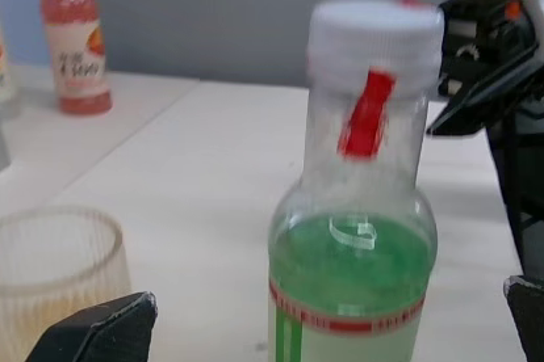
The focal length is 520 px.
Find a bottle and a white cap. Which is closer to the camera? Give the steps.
Bottle: pixel (352, 234), depth ≈ 17.0 cm
White cap: pixel (360, 34), depth ≈ 14.1 cm
Depths: 14.1 < 17.0
Answer: white cap
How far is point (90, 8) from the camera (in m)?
0.57
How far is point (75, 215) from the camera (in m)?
0.25
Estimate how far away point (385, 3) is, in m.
0.16
